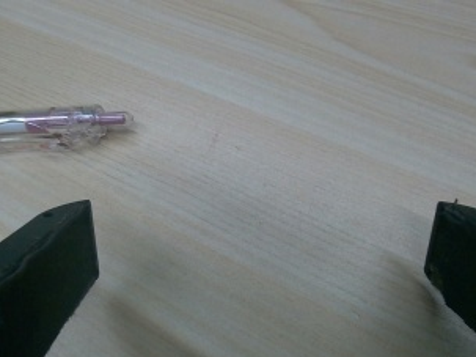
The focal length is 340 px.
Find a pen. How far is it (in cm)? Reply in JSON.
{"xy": [55, 129], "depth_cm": 12.4}
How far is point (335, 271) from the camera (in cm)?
10.2
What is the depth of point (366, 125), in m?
0.127
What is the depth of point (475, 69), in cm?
13.8
